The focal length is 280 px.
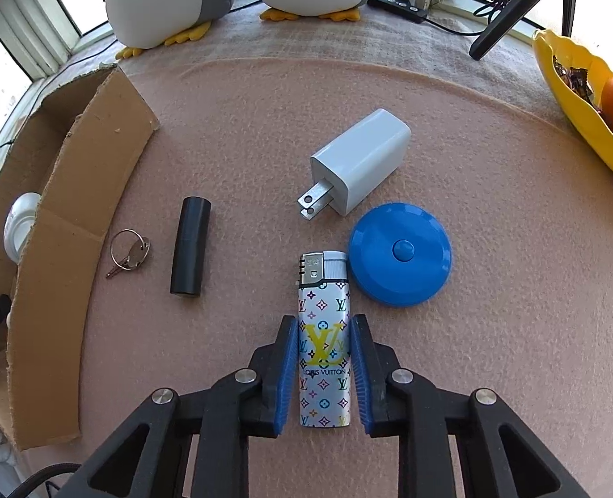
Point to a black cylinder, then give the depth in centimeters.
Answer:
(191, 246), 13.2 centimeters

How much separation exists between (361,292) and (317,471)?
0.095 metres

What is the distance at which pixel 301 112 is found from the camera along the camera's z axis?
166mm

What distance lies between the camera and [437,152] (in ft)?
0.485

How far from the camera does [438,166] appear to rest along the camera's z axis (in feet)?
0.475

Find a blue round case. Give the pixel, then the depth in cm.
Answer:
[400,253], 11.8 cm

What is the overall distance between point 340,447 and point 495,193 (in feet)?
0.542

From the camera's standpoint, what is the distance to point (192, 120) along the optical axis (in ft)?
0.576

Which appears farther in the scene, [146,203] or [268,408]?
[146,203]

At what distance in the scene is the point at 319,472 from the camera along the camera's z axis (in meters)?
0.105

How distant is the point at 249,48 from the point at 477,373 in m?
0.300

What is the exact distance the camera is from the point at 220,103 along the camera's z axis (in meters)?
0.178

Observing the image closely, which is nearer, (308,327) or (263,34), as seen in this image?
(308,327)

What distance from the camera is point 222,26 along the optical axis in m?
0.227

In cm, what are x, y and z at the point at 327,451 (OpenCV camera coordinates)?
(0.9, 9.8, 10.8)

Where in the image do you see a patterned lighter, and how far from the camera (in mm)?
[324, 344], 112 mm

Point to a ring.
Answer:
[129,252]

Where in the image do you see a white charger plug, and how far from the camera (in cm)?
(358, 161), 11.2 cm

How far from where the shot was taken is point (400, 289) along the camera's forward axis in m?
0.114

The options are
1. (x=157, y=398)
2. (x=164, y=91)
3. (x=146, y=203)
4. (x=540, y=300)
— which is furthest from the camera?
(x=164, y=91)

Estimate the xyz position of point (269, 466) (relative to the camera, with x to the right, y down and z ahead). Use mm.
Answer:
(-21, 110, 108)

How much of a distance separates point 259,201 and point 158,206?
0.068 metres
